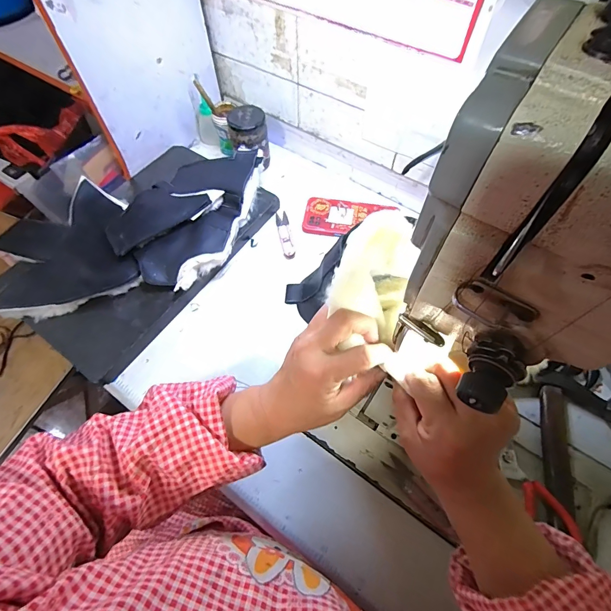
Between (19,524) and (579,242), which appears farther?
(19,524)

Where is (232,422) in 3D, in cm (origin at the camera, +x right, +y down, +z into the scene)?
(-6.1, 9.7, 29.4)

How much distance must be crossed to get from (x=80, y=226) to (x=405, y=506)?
0.62 meters

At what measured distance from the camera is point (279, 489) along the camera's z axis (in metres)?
0.42

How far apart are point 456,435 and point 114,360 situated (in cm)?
43.8

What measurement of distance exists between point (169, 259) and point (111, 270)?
3.31 inches

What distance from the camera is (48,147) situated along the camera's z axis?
69.5cm

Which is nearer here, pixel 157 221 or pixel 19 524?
pixel 19 524

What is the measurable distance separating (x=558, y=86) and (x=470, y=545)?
0.29 m

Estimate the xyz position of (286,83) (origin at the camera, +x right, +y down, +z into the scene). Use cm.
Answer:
(-3.3, -38.6, 61.3)

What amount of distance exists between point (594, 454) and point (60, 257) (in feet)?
2.57

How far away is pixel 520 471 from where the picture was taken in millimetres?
407

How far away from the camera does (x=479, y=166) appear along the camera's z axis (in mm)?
111

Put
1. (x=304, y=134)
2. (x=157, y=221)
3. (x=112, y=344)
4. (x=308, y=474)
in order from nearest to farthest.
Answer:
(x=308, y=474) → (x=112, y=344) → (x=157, y=221) → (x=304, y=134)

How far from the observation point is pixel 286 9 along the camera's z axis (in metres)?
0.51

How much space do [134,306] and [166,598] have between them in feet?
1.30

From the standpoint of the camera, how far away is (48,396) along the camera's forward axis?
0.72m

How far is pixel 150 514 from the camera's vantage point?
0.28 metres

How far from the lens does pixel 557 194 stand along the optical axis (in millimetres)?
103

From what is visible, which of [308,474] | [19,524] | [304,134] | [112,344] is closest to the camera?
[19,524]

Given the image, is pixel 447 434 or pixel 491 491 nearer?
pixel 447 434

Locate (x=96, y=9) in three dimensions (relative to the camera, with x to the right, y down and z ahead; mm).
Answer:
(-276, -389, 465)

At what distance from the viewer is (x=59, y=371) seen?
73.2cm
